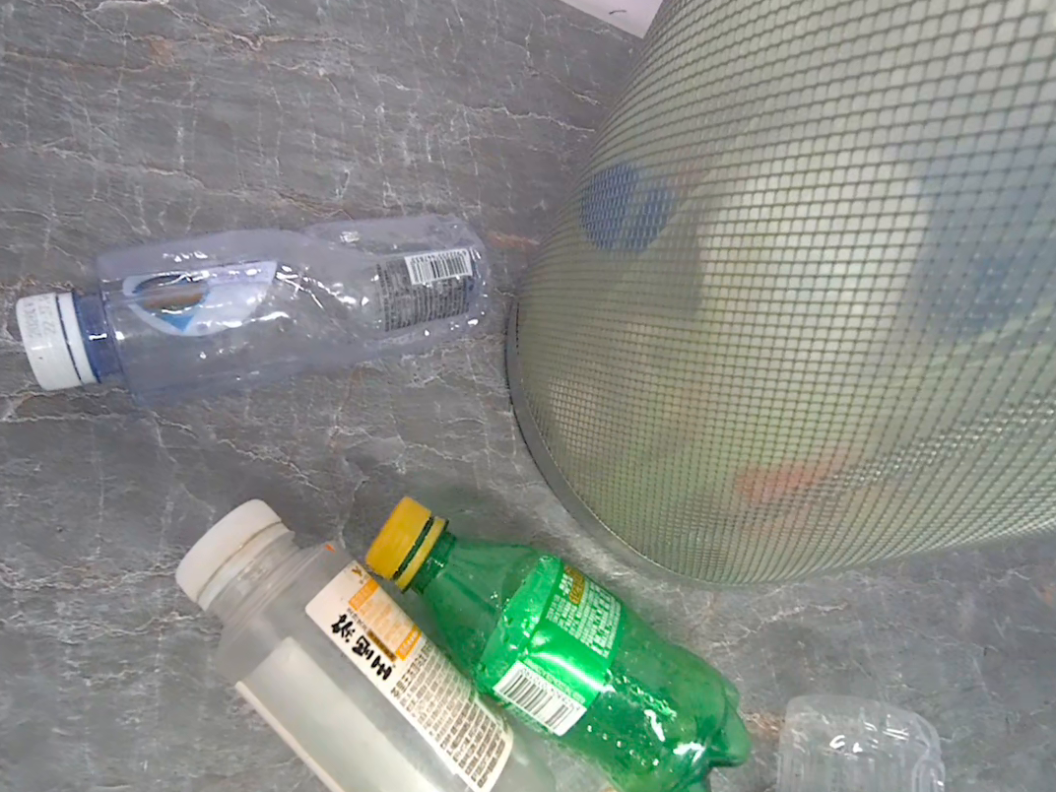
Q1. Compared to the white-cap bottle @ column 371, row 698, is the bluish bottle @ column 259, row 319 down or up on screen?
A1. Up.

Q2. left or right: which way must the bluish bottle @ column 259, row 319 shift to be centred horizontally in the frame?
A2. Right.

